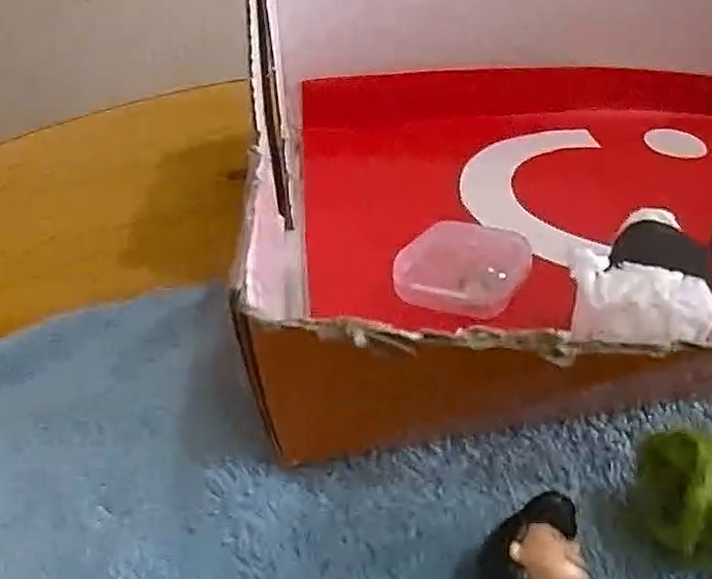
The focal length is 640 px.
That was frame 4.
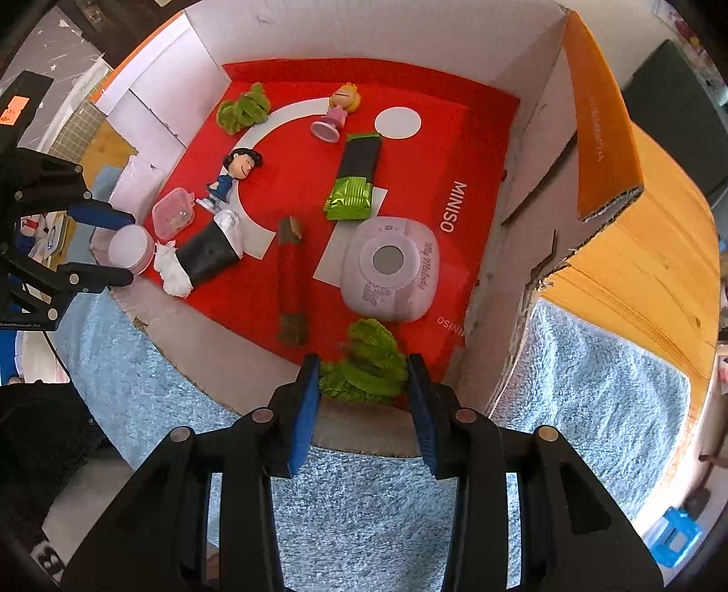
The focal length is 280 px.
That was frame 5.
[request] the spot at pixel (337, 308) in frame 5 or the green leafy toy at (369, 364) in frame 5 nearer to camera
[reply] Between the spot at pixel (337, 308) in frame 5 and the green leafy toy at (369, 364) in frame 5, the lens is nearest to the green leafy toy at (369, 364) in frame 5.
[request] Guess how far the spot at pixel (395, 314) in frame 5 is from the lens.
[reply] The spot at pixel (395, 314) in frame 5 is at a depth of 132 mm.
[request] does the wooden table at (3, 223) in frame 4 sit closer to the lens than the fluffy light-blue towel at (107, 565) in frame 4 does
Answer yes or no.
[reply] no
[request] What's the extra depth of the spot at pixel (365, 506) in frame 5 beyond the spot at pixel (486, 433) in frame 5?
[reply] The depth gap between the spot at pixel (486, 433) in frame 5 and the farther spot at pixel (365, 506) in frame 5 is 77 mm.
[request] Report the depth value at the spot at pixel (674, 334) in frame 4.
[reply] Measured from the camera, the spot at pixel (674, 334) in frame 4 is 140 mm away.
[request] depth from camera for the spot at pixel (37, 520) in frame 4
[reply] The spot at pixel (37, 520) in frame 4 lies at roughly 152 mm from the camera.
